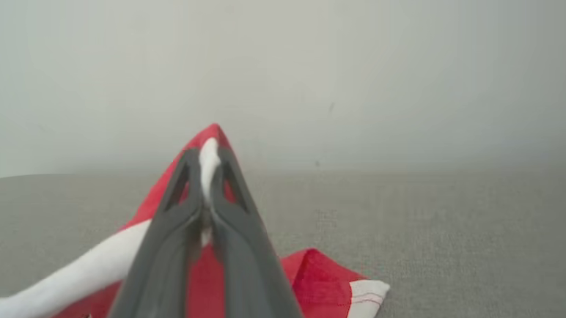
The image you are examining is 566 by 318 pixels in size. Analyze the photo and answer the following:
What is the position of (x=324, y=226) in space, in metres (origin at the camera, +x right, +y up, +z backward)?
(0.030, -0.050, -0.287)

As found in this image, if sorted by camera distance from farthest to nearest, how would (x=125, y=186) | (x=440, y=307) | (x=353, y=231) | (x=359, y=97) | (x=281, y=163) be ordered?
(x=281, y=163) → (x=359, y=97) → (x=125, y=186) → (x=353, y=231) → (x=440, y=307)

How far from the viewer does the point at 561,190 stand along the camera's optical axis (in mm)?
306

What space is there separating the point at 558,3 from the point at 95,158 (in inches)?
24.40

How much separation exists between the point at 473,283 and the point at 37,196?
0.38 m

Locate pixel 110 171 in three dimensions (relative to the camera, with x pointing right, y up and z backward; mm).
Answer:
(-284, -24, -564)

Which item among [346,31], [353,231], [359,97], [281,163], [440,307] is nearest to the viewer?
[440,307]

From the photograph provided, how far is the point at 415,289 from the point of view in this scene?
24.2 centimetres

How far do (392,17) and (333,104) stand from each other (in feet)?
0.39

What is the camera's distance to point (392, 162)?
0.48 metres

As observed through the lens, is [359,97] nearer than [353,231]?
No

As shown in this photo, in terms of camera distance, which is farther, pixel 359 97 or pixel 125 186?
pixel 359 97

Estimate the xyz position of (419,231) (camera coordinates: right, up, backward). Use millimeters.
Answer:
(94, -50, -278)

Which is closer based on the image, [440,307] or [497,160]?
[440,307]

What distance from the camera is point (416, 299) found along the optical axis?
23.7cm

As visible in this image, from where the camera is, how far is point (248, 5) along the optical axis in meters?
0.39

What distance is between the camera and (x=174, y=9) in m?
0.40

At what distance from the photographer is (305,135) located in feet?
1.57

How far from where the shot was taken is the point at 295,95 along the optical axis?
1.478ft

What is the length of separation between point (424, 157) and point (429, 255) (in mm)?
238

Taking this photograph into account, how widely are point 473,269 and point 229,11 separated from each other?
0.33 metres

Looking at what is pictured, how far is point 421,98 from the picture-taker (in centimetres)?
43.7

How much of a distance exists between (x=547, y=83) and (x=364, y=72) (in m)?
0.18
